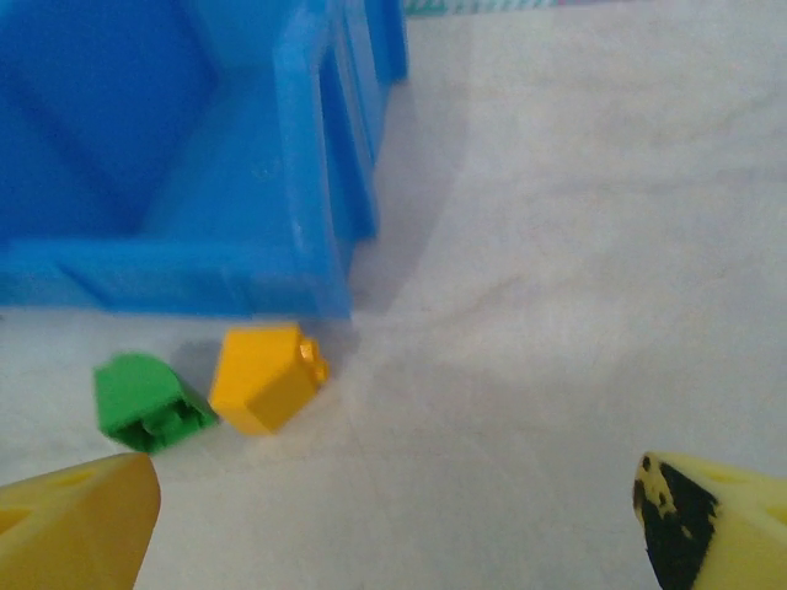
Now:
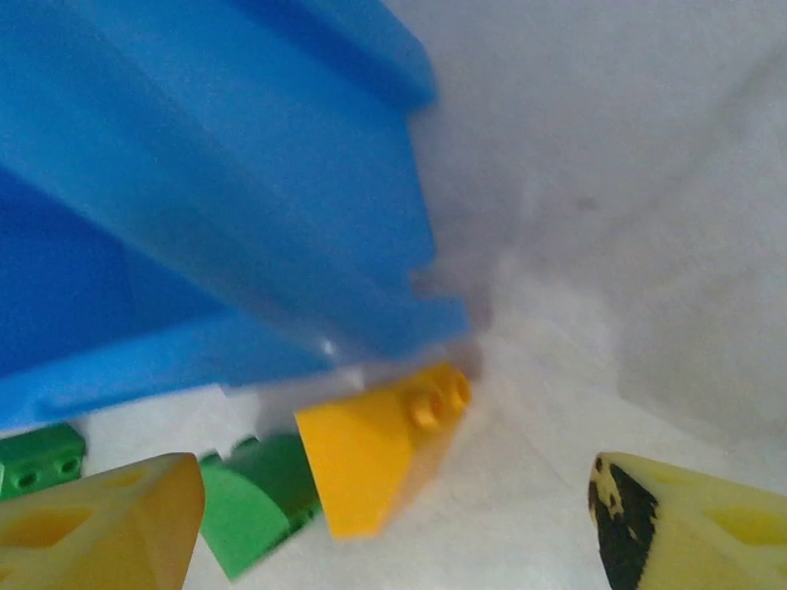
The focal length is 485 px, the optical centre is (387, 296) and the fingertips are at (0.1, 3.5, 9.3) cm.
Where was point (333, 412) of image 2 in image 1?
[260, 337]
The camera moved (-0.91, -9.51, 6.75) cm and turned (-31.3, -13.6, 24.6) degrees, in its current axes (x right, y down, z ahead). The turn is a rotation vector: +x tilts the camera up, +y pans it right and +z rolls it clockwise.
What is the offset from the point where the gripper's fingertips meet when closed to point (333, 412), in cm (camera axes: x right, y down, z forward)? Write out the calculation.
Match in image 1: (260, 337)
Lens distortion: small
Corrected for the turn = (260, 337) rotated by (31.3, 13.6, -24.6) degrees = (342, 95)
Parallax in y = 95 - 412 = -317 px
Pixels from centre = 95 - 296 = -201 px
Depth = (focal length * move down - pixels from centre * move ahead) / parallax = (485 * (-9.51) - (-201) * 6.75) / (-317) = (-4612.35 - (-1356.75)) / (-317) = -3255.6 / (-317) = 10.3 cm
Right of the camera = (x - centre x) * depth / focal length = (333 - 387) * 10.3 / 485 = -1.1 cm
Down from the camera = (y - centre y) * depth / focal length = (412 - 296) * 10.3 / 485 = 2.5 cm
From the fingertips = (right, down, depth) - fingertips = (-1.1, 2.5, 10.3) - (0.1, 3.5, 9.3) = (-1.2, -1.0, 1.0) cm
Between the fingers? maybe
